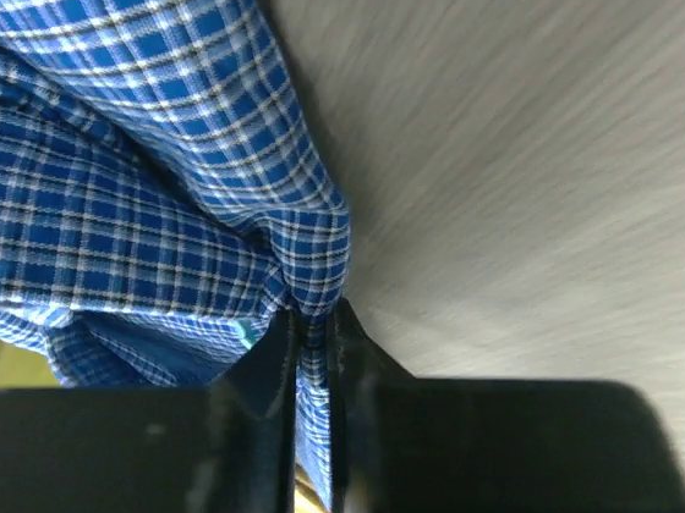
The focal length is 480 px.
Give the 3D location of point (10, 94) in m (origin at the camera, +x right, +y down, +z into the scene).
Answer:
(-0.076, -0.037, 0.106)

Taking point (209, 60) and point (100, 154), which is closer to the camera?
point (209, 60)

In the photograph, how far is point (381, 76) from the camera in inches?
3.21

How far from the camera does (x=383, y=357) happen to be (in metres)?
0.097

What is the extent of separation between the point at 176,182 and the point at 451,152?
0.068 m

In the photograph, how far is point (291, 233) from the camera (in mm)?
118

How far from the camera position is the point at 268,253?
0.424 ft

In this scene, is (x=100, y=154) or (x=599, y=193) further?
(x=100, y=154)

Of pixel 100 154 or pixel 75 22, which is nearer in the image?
pixel 75 22

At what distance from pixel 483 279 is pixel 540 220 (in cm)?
2.6

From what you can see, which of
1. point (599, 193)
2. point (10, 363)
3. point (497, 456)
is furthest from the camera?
point (10, 363)

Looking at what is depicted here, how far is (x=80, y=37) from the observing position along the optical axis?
0.280ft

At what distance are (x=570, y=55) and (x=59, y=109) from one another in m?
0.106

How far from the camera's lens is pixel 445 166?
91 mm

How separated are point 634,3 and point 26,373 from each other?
1.498ft

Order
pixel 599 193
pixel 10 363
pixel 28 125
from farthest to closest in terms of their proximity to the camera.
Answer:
pixel 10 363 > pixel 28 125 > pixel 599 193

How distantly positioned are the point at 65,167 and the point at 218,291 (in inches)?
1.84

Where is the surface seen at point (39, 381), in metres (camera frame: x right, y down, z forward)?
(-0.248, 0.103, 0.386)

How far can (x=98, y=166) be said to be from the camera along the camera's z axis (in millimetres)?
113

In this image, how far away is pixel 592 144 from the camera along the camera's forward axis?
73 mm

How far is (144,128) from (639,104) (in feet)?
0.298

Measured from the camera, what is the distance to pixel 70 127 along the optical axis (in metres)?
0.111

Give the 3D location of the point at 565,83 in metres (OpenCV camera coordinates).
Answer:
(0.031, -0.024, 0.067)
